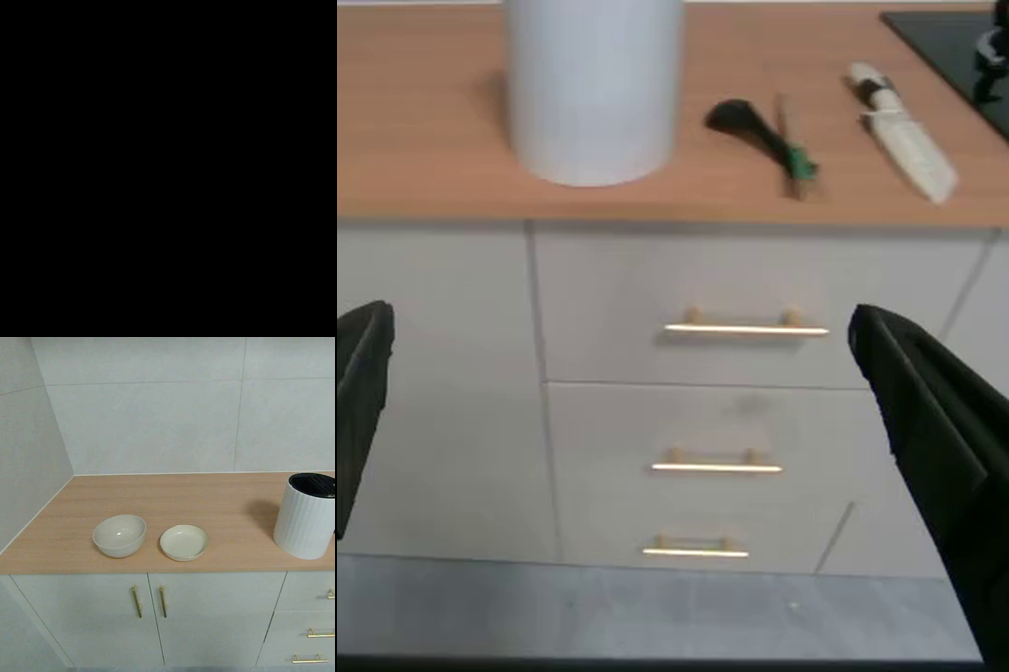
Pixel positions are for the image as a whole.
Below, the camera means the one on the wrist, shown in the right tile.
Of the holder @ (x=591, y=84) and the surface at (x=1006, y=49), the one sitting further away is the surface at (x=1006, y=49).
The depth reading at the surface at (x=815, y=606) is 39.3 in.
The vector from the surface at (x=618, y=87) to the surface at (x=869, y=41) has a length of 17.1 in.
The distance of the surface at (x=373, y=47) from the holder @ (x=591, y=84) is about 18.2 in.
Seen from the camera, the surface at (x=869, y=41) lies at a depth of 28.8 in.
